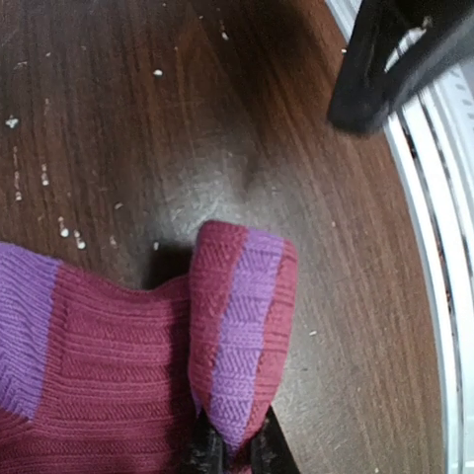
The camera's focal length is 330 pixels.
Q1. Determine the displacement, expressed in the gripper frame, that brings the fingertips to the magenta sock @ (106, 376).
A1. 3.5cm left, 2.1cm up, 0.4cm back

